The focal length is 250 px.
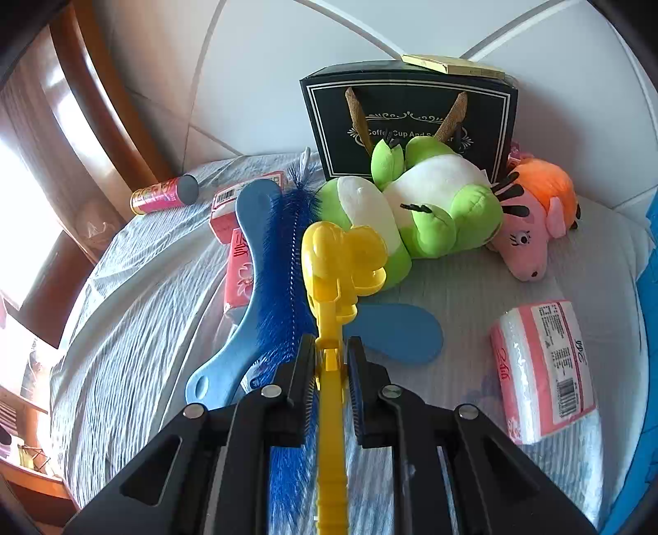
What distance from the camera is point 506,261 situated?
9.21 inches

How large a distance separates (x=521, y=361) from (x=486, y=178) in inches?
7.02

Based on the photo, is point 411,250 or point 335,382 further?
point 411,250

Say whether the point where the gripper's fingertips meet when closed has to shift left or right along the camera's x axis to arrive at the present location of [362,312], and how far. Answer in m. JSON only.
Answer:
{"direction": "right", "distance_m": 0.030}

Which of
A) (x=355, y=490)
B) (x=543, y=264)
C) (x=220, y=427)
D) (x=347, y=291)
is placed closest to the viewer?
(x=220, y=427)

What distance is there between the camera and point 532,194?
21.3 centimetres

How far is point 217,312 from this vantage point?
295 mm

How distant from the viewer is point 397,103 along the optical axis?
9.74 inches

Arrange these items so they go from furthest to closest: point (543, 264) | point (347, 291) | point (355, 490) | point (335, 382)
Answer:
point (543, 264) > point (355, 490) > point (347, 291) > point (335, 382)

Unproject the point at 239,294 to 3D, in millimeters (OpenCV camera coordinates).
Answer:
(-88, 15, 241)

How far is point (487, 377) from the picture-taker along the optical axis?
0.627 feet

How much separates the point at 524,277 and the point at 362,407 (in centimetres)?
25.5

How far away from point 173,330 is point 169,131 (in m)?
0.62

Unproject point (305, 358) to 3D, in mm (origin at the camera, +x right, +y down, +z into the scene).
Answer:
(-9, 33, 100)

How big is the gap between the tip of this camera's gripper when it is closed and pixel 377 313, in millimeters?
106

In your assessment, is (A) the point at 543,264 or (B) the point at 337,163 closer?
(A) the point at 543,264

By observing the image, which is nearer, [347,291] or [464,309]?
[347,291]

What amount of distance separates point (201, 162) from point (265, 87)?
351 millimetres

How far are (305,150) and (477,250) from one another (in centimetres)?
38.0

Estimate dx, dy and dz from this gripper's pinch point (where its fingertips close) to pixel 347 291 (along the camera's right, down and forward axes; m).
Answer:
(0.009, -0.030, 0.002)

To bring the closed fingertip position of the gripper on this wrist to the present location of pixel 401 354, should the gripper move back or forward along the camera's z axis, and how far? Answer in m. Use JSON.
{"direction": "forward", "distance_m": 0.081}

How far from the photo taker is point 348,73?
0.776 feet

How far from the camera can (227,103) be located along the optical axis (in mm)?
441

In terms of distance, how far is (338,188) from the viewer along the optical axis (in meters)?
0.23

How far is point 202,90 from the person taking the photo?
415mm

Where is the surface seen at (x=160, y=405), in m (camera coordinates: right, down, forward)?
(-0.204, 0.154, 0.229)

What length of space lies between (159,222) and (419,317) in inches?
21.86
